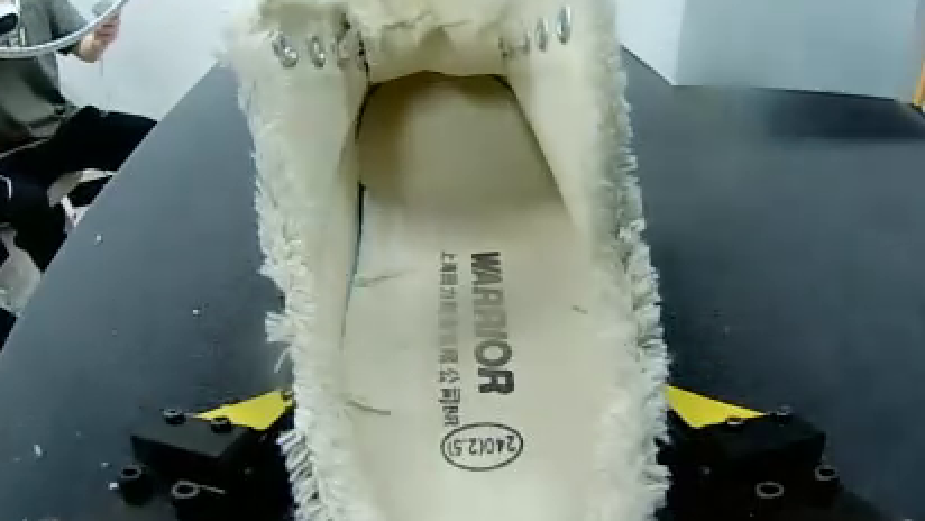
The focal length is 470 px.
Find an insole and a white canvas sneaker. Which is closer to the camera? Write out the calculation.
Insole: pixel (477, 376), depth ≈ 11.0 cm
White canvas sneaker: pixel (447, 194), depth ≈ 15.8 cm
Comparison: 11.0 < 15.8
Closer: insole
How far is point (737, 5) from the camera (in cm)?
27.1
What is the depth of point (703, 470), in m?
0.068
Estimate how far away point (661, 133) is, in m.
0.249
